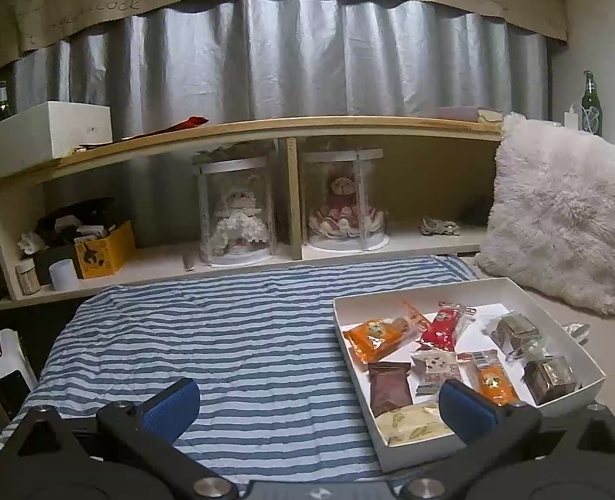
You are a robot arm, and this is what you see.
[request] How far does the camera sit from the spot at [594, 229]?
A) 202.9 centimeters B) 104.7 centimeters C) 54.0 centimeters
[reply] C
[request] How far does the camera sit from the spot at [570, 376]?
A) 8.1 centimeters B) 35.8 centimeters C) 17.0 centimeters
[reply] B
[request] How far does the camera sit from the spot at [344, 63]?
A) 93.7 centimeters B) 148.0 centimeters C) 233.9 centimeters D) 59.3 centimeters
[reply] A
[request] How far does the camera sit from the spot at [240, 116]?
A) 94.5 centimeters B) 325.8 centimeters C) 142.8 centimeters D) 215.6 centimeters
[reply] A
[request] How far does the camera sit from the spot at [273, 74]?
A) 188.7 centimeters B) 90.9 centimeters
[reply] B
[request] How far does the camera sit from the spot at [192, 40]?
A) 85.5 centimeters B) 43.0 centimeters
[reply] A
